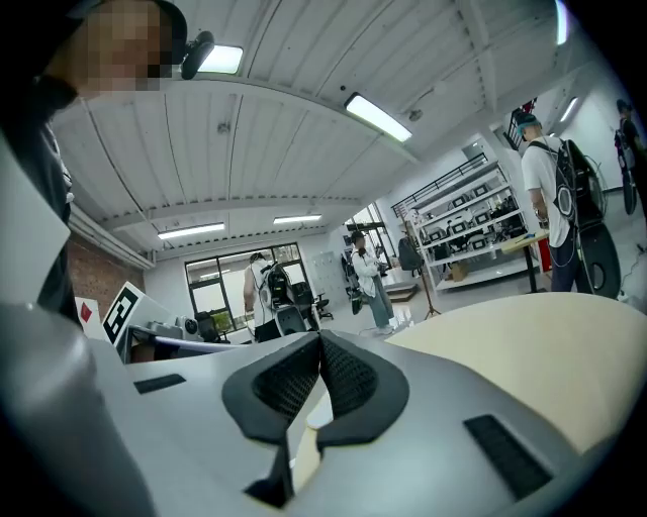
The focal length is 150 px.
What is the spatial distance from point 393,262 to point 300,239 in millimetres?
5765

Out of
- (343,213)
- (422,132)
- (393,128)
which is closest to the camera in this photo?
(393,128)

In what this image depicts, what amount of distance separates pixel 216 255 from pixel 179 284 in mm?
1341

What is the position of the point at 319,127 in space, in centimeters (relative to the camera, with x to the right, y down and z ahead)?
(-0.6, -170.3, 170.0)

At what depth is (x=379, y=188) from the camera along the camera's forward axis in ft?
12.53

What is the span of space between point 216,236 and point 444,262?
17.586ft

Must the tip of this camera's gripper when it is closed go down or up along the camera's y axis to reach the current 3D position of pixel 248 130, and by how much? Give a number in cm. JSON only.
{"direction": "up", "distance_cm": 152.3}

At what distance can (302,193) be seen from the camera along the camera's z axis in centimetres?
321.2

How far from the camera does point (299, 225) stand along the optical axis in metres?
5.04

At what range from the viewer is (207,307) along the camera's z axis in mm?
3577

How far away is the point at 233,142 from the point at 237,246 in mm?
3412

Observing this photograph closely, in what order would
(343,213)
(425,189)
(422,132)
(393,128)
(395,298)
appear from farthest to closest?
(425,189) > (343,213) > (395,298) > (422,132) > (393,128)

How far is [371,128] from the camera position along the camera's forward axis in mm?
1652

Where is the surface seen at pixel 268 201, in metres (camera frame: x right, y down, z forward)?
(-1.045, -1.081, 2.904)

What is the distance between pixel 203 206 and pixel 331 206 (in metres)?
2.89

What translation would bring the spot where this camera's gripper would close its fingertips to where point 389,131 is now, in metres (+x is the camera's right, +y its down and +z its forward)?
(0.904, -1.654, 1.462)

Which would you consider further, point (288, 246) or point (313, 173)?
point (288, 246)

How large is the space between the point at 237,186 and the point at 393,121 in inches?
98.50

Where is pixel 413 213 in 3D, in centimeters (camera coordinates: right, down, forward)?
(202.4, -90.1, 296.2)

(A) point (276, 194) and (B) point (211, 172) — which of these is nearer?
(B) point (211, 172)

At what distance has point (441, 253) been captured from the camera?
8.699ft

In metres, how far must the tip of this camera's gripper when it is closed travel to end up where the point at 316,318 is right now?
2.41

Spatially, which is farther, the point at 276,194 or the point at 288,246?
the point at 288,246

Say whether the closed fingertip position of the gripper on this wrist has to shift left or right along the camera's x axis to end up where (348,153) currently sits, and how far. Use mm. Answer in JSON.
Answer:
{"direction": "right", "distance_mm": 492}

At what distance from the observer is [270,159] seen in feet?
6.54

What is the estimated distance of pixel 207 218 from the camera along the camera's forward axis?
2811 mm

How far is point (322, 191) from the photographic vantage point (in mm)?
3398
